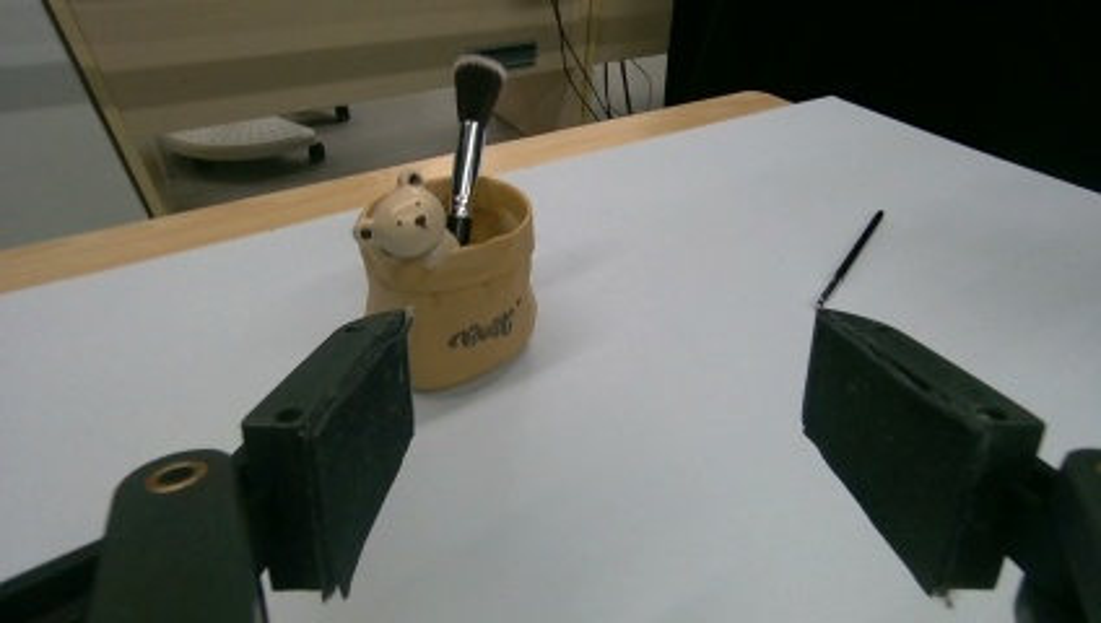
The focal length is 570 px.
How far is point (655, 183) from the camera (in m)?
0.453
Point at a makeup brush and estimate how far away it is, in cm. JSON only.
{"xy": [479, 71], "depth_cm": 26.5}
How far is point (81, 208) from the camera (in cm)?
115.6
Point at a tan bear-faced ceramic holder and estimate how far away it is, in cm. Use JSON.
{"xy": [460, 284], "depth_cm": 23.8}
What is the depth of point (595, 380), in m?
0.283
